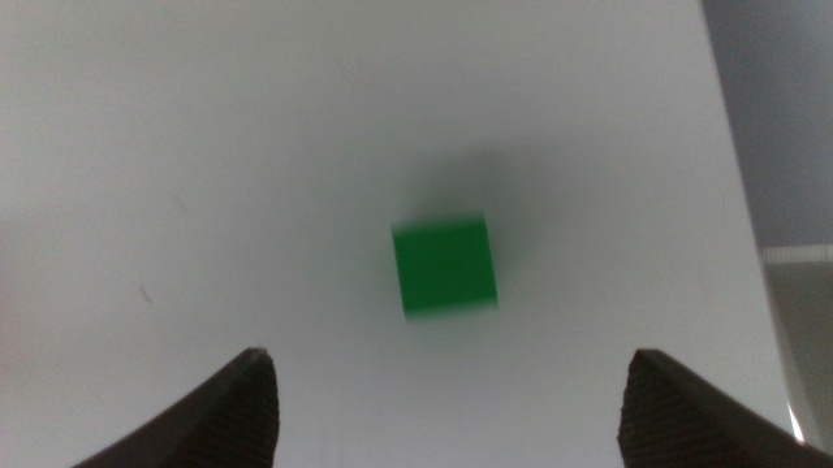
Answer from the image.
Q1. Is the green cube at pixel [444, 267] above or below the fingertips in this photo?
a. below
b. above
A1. b

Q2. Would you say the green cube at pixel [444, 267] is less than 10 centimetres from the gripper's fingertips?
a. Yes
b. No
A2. b

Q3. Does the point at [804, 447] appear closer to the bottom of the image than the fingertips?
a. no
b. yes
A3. b

